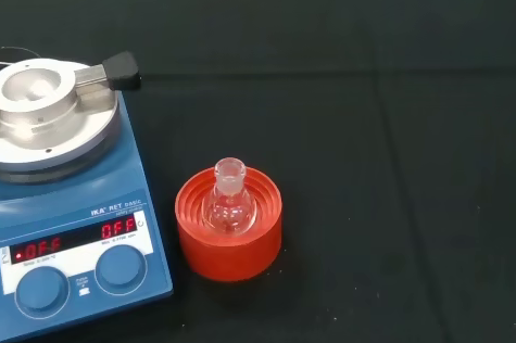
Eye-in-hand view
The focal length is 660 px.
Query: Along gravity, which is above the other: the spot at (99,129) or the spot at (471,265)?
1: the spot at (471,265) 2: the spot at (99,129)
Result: 2
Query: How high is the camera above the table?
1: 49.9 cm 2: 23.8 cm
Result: 1
